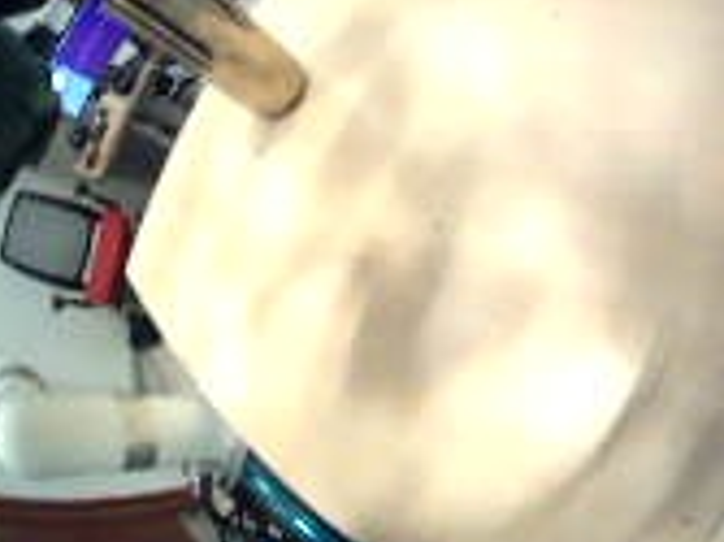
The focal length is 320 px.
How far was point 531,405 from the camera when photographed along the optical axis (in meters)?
0.214

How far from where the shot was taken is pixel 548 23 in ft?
0.760

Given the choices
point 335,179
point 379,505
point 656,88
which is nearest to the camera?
point 656,88

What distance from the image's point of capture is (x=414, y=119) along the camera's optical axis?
30.3 centimetres

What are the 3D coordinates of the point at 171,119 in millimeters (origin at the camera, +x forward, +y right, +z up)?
(1166, -823, 603)

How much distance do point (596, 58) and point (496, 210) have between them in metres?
0.175

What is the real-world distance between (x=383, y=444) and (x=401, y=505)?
5.7cm

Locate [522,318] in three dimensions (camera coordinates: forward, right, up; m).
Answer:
(0.227, 0.118, -0.039)

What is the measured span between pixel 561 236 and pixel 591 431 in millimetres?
145

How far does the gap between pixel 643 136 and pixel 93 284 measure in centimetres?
193.9

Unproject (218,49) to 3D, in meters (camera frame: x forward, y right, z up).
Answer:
(0.303, -0.172, 0.246)

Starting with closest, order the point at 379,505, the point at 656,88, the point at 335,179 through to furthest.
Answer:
the point at 656,88 → the point at 379,505 → the point at 335,179

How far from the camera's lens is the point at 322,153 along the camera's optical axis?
36.4 cm

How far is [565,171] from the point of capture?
21.9 cm

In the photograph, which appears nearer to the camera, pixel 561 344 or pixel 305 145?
pixel 561 344

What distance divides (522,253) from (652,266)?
3.86 inches

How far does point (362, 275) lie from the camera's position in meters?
0.309

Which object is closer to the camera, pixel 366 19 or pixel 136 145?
pixel 366 19

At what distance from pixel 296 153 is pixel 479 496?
0.403 meters

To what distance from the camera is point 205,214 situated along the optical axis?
47.9 cm

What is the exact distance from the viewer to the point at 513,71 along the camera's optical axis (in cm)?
25.0

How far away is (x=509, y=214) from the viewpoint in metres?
0.242

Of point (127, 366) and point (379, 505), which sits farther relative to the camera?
point (127, 366)
